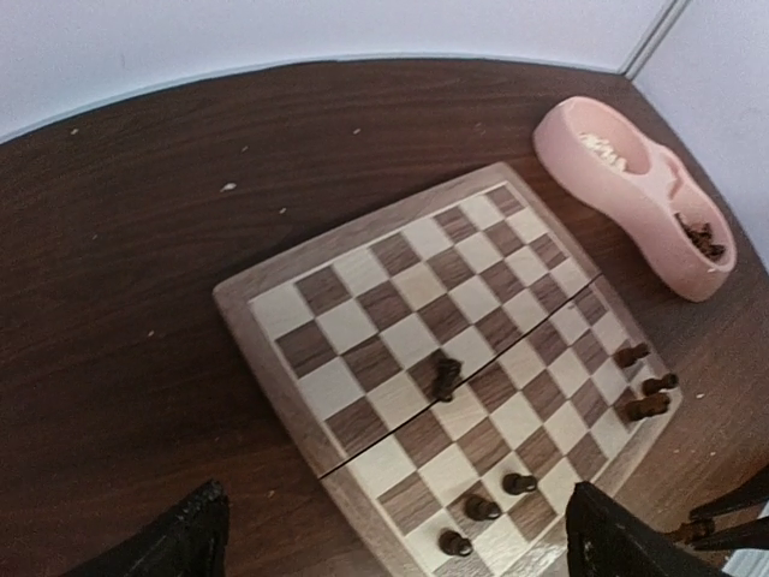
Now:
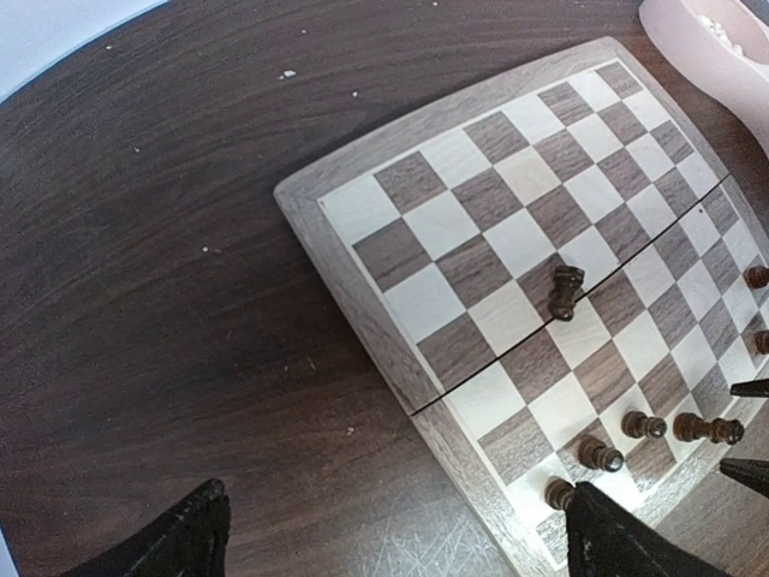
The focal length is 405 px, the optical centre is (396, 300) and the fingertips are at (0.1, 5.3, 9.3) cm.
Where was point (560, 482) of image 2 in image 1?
[450, 533]
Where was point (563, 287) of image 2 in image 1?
[444, 376]
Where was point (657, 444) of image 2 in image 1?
[537, 500]
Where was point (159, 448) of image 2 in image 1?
[101, 504]
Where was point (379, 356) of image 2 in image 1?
[294, 430]
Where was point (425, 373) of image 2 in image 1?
[332, 443]
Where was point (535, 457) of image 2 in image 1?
[427, 512]
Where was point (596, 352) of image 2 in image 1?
[475, 427]
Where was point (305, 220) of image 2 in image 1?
[237, 317]
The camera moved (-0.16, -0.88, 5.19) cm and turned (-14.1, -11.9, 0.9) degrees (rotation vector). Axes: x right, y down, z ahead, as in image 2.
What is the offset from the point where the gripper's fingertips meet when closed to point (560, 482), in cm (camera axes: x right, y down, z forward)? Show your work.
Match in image 1: (450, 533)
Lens distortion: too large to triangulate
Depth ≈ 18.1 cm
Right of the camera ≈ 8.4 cm
Down from the camera ≈ 9.3 cm
Offset = (right, down, depth) - fingertips = (8.4, 9.3, 18.1) - (0.1, 5.3, 9.3) = (8.3, 4.0, 8.8) cm
Is that point where the fingertips would close? no
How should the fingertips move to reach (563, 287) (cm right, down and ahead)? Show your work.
Match in image 1: (444, 376)
Lens distortion: too large to triangulate
Depth ≈ 19.5 cm
Right of the camera ≈ 8.5 cm
Down from the camera ≈ -0.7 cm
Offset = (right, down, depth) - fingertips = (8.5, -0.7, 19.5) - (0.1, 5.3, 9.3) = (8.4, -6.0, 10.2) cm
Is that point where the fingertips would close? no
